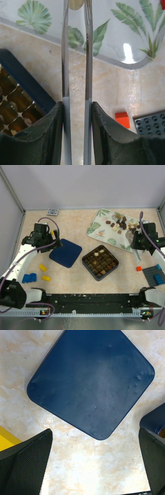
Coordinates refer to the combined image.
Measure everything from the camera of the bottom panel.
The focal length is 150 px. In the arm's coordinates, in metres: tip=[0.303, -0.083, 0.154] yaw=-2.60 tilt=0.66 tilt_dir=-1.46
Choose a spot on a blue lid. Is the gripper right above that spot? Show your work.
Blue lid: at (92, 381)
Spot straight below the gripper: (73, 403)
Error right in the image ~ 0.035 m
Error up in the image ~ 0.040 m
Image right, in the arm's axes = (cos(yaw), sin(yaw)) = (cos(-2.60), sin(-2.60)) = (-0.857, -0.516)
Image up, in the arm's axes = (-sin(yaw), cos(yaw)) = (0.516, -0.857)
Move = error right * image right + error up * image up = 0.035 * (-0.857, -0.516) + 0.040 * (0.516, -0.857) = (-0.009, -0.052) m
Target = tip + move = (0.303, -0.083) + (-0.009, -0.052) = (0.294, -0.135) m
Length of the move = sqrt((-0.009)**2 + (-0.052)**2) = 0.053 m
Lined up (within 0.02 m)? 0.053 >= 0.02, so no
